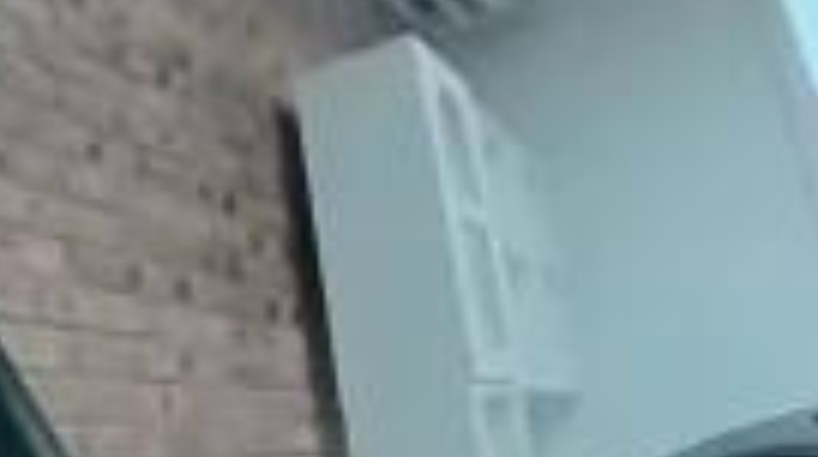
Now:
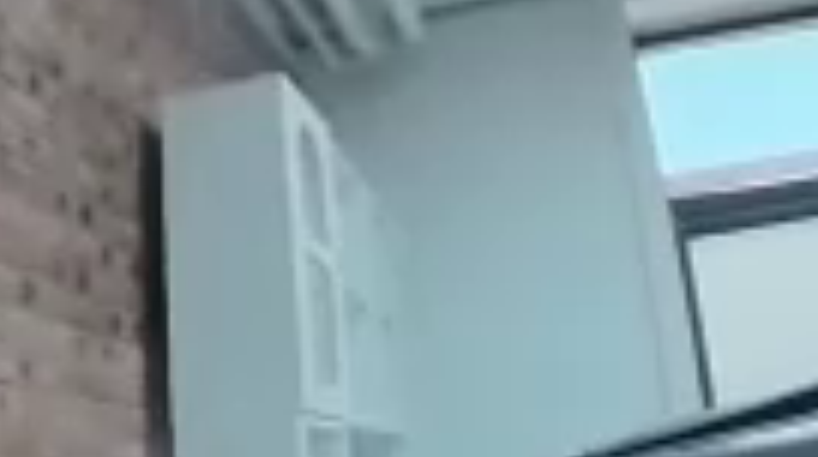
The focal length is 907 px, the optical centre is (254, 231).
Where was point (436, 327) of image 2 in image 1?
[599, 279]
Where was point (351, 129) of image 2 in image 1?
[491, 84]
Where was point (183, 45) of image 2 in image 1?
[307, 19]
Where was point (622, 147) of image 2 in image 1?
[773, 68]
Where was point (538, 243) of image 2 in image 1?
[696, 180]
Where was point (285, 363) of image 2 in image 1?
[451, 332]
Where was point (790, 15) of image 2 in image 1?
out of view
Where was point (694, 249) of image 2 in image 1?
out of view
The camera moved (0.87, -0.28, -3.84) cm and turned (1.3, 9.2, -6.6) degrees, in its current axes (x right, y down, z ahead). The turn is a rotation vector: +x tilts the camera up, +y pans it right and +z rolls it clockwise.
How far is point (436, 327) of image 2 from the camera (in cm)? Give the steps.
Match in image 1: (599, 279)
Lens distortion: too large to triangulate
Estimated depth ~ 274.2 cm
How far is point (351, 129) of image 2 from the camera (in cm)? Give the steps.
Match in image 1: (491, 84)
Lens distortion: small
Without the rotation = (491, 84) rotated by (-1.3, -9.2, 6.6) degrees = (354, 128)
Shift in x = 354 - 351 = 3 px, too small to triangulate
Estimated depth ~ 301.0 cm
